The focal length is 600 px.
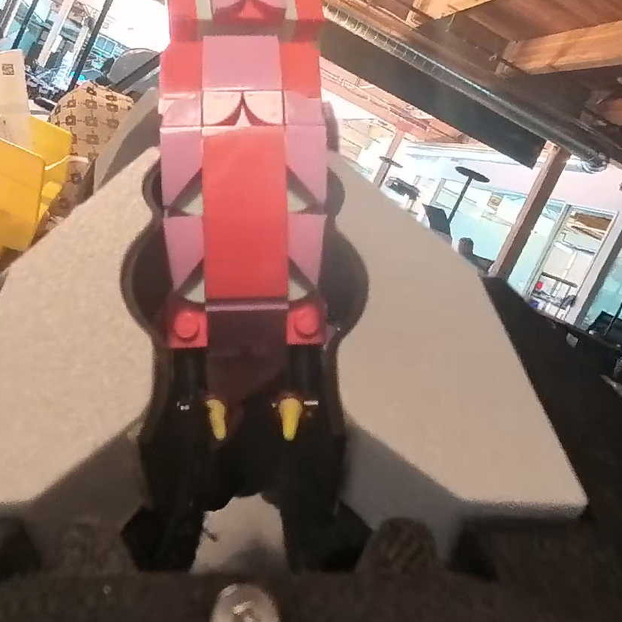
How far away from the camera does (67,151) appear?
60.1cm

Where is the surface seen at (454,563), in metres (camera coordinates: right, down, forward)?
(0.015, 0.026, 0.073)

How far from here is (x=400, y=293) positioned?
0.09 m

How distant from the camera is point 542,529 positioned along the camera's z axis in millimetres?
69

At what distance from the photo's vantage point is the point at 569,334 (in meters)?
5.07

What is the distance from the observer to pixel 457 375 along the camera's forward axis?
8.2 cm

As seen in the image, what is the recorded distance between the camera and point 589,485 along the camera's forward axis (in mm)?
73

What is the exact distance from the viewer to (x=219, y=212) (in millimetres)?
108

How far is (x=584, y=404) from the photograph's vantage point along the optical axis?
0.264ft

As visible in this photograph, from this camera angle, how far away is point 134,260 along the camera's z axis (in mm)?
94
